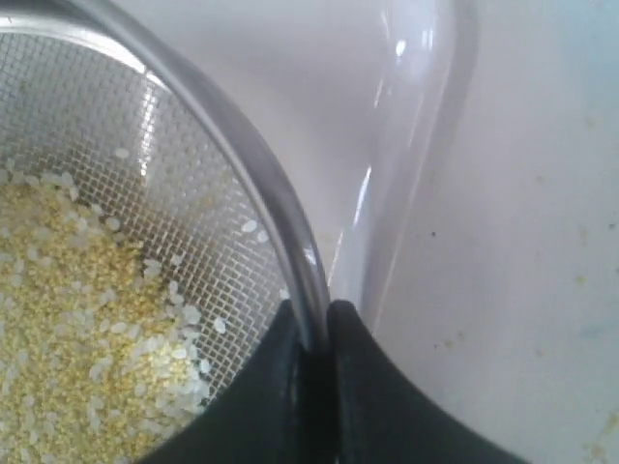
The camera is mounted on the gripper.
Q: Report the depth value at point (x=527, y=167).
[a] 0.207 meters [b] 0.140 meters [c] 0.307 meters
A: b
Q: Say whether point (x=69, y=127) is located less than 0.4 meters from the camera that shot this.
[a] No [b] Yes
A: b
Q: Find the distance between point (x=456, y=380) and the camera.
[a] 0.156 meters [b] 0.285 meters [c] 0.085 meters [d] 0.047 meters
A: a
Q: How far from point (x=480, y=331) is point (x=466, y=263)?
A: 0.022 meters
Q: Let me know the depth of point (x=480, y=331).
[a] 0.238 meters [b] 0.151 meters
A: b
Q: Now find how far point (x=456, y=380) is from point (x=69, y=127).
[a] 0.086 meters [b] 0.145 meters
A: b
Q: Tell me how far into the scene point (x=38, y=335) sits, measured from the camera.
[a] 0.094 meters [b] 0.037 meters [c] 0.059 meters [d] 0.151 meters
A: d
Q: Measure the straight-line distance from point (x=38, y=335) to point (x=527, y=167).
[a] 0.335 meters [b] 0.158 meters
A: b
